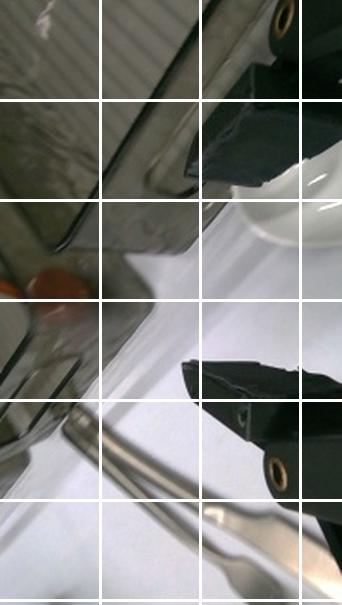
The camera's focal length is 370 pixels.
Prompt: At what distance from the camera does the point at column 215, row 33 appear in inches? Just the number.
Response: 3.7

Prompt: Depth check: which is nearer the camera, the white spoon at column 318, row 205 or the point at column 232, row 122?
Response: point at column 232, row 122

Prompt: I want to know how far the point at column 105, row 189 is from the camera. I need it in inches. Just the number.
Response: 4.5

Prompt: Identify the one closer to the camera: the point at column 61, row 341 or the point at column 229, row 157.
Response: point at column 229, row 157

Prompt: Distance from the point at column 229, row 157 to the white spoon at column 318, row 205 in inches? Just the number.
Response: 3.1

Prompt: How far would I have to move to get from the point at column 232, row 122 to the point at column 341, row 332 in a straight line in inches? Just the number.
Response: 4.2

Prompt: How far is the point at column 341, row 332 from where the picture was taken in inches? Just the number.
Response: 5.9

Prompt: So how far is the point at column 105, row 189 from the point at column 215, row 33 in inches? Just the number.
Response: 2.0

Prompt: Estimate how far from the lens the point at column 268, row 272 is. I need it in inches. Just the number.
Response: 6.5

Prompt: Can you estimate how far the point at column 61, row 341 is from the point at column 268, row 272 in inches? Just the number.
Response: 3.8

